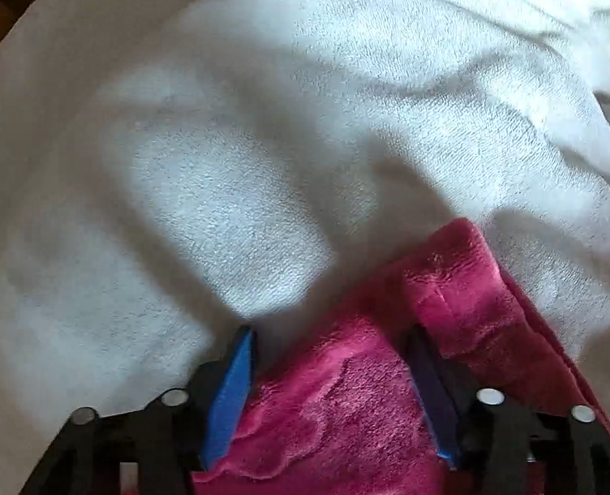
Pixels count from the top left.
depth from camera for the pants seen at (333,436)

3.8 in

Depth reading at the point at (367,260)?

4.5 in

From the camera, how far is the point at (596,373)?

4.1 in

